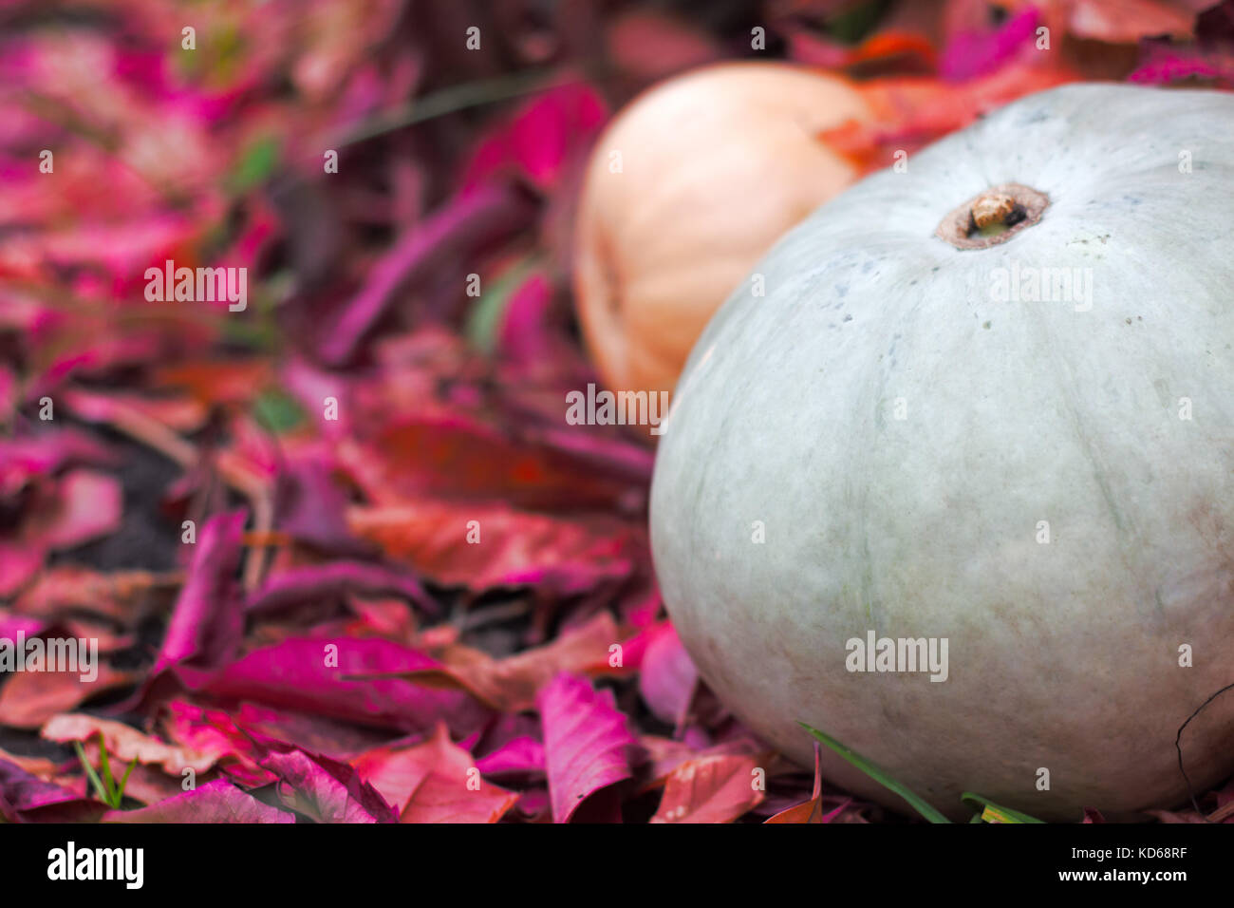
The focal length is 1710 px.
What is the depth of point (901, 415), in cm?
53.7
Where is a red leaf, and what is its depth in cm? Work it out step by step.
Position in the image: (208, 599)
Edge pixels: (190, 661), (233, 512)
Size in pixels = √((233 − 190)² + (661 − 512)²) = 155 px
Actual size ≈ 6.4 cm
Distance = focal length × actual size ÷ size in pixels = 1710 × 6.4 ÷ 155 = 70.6 cm
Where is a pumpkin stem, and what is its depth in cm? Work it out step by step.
Position in the image: (992, 217)
Edge pixels: (937, 235), (1048, 197)
Size in pixels = √((1048 − 937)² + (235 − 197)²) = 117 px
Actual size ≈ 4.0 cm
Distance = focal length × actual size ÷ size in pixels = 1710 × 4.0 ÷ 117 = 58.5 cm
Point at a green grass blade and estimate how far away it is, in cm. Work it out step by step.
Position in the image: (879, 776)
Edge pixels: (798, 722), (949, 822)
Size in pixels = √((949 − 798)² + (822 − 722)²) = 181 px
Actual size ≈ 5.9 cm
Distance = focal length × actual size ÷ size in pixels = 1710 × 5.9 ÷ 181 = 55.7 cm
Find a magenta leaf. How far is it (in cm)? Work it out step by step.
Position in the image: (204, 808)
Edge pixels: (102, 816), (292, 816)
Size in pixels = 292 − 102 = 190 px
Actual size ≈ 6.4 cm
Distance = focal length × actual size ÷ size in pixels = 1710 × 6.4 ÷ 190 = 57.6 cm
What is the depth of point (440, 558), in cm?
74.7
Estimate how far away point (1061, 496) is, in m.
0.514
